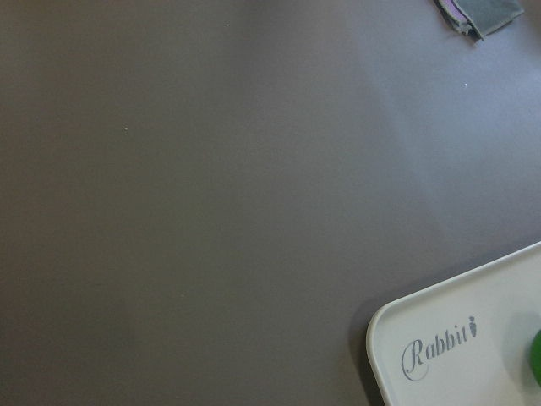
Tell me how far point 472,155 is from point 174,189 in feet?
1.012

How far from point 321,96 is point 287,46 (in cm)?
5.9

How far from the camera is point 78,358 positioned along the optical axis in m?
0.237

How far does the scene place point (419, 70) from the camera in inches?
16.76

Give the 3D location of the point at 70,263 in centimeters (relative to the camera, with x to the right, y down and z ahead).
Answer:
(-12.9, 3.7, 25.2)

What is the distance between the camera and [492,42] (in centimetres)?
48.9

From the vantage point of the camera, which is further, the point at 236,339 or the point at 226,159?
the point at 226,159

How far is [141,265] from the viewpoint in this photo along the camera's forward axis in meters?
0.266

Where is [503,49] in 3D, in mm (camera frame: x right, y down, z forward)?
(292, -196, 492)

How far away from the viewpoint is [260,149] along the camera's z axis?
327 mm

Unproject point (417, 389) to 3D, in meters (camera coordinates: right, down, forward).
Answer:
(0.112, 0.142, 0.302)

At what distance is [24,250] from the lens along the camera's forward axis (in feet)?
0.808

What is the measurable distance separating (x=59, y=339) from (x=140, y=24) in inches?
9.89

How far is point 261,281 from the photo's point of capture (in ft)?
0.952

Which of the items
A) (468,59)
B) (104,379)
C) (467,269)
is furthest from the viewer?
(468,59)

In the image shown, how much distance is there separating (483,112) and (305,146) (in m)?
0.235

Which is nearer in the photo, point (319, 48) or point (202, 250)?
point (202, 250)

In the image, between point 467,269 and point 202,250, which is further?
point 467,269

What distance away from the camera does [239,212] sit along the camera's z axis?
30.2 centimetres

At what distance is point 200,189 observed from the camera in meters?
0.298

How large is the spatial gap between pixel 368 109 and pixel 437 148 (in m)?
0.082

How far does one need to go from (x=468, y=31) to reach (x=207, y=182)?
1.278 feet

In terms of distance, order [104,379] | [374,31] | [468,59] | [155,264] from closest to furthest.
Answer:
1. [104,379]
2. [155,264]
3. [374,31]
4. [468,59]
